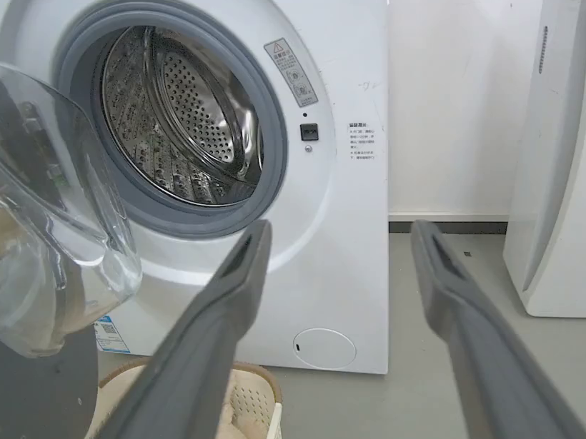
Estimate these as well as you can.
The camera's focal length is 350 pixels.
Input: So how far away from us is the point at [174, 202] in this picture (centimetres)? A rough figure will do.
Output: 64cm
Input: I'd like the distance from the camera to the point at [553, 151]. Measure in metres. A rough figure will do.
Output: 0.55m
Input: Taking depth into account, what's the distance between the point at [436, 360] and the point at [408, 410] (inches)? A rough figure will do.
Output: 5in
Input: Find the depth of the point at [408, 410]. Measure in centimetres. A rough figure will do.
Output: 60cm
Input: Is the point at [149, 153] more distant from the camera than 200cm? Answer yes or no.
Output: no
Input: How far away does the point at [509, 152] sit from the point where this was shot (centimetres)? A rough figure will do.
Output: 84cm
